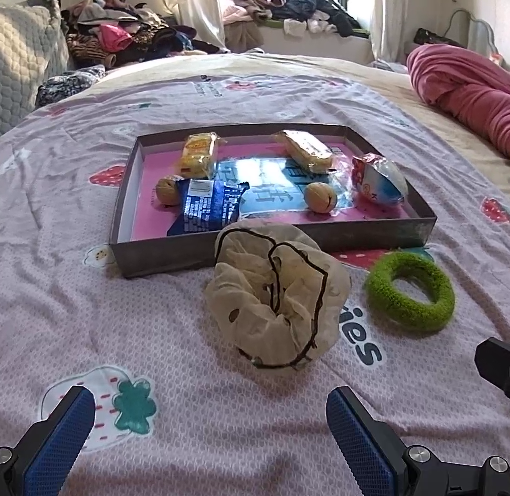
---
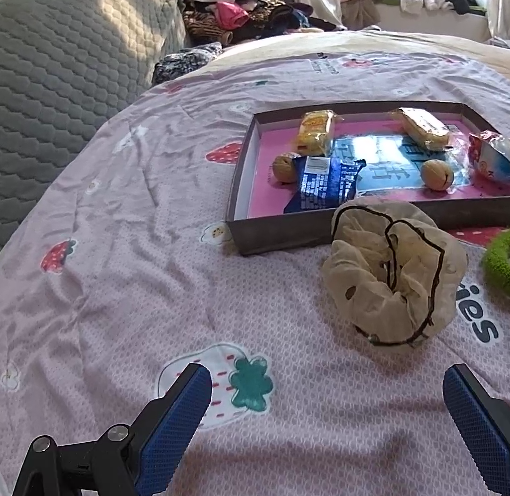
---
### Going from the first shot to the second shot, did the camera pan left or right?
left

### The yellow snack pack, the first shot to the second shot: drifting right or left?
right

